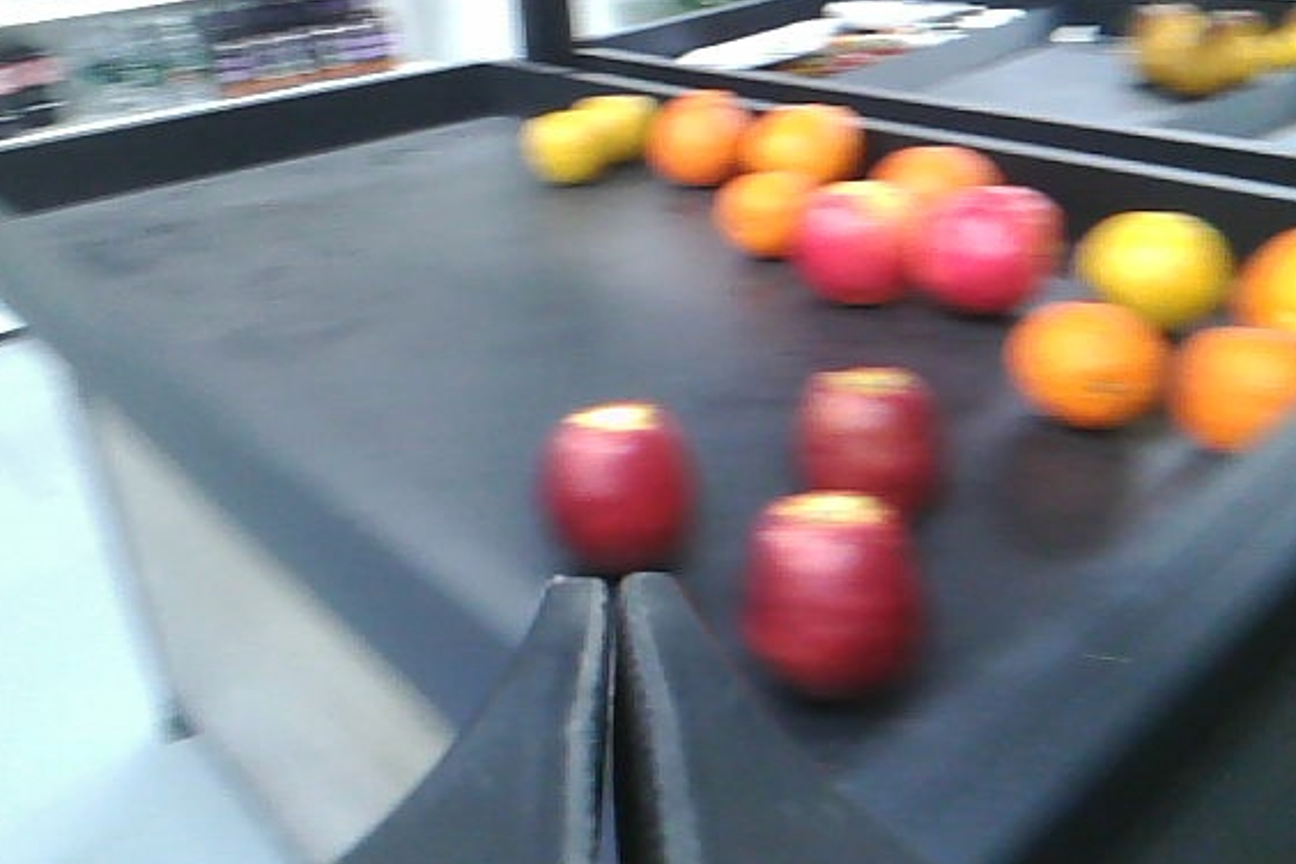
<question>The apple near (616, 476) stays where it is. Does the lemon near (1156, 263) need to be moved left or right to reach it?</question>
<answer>left</answer>
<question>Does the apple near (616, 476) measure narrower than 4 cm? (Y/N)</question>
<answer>N</answer>
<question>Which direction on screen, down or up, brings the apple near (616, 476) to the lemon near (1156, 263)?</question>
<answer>up</answer>
